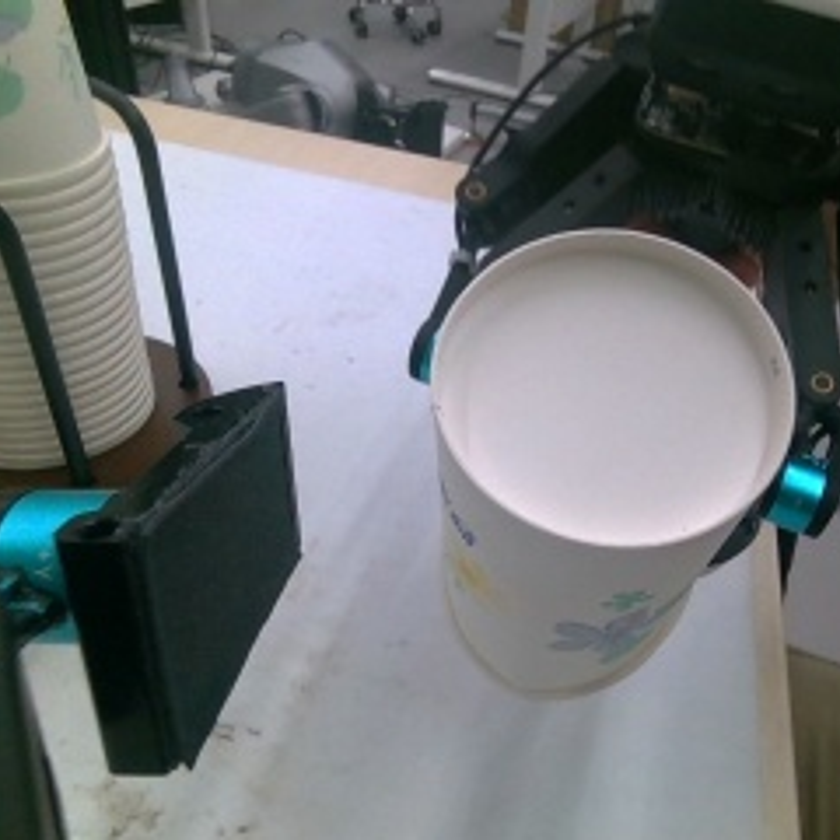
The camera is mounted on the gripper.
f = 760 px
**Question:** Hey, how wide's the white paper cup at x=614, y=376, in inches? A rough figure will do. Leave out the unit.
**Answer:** 2

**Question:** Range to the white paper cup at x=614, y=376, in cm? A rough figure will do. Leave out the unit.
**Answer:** 12

